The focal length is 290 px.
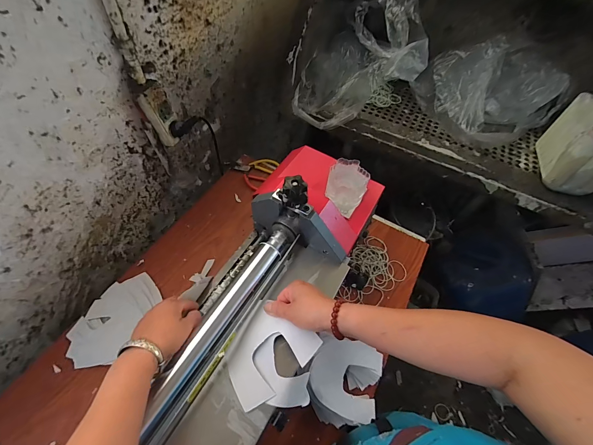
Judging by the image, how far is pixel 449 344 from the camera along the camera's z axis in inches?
12.60

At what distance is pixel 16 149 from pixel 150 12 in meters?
0.352

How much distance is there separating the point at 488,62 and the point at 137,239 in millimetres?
1102

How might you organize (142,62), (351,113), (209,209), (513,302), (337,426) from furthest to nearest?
(513,302)
(351,113)
(209,209)
(142,62)
(337,426)

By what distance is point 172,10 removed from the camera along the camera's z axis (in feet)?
1.969

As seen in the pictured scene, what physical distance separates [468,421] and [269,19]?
1.694 meters

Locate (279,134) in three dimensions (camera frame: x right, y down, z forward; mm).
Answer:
(-87, -441, 1435)

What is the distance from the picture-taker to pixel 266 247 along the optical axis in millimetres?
478

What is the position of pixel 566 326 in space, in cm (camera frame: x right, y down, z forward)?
(132.1, 50.8, 140.0)

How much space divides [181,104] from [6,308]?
572mm

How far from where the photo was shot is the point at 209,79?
31.14 inches

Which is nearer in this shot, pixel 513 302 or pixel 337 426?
pixel 337 426

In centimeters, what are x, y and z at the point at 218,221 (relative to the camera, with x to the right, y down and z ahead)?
(-21.1, -0.3, 77.0)

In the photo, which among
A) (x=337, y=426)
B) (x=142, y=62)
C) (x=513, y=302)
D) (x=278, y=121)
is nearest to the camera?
(x=337, y=426)

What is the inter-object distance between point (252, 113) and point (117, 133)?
569 mm

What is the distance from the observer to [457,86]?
0.840 m

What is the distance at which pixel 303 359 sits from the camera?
0.392 meters

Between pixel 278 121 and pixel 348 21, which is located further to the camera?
pixel 278 121

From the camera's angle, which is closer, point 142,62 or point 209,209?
point 142,62

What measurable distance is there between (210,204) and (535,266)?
3.697ft

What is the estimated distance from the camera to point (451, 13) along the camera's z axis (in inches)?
36.83

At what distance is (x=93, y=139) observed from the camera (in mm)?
572

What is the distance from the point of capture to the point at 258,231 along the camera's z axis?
0.586 metres
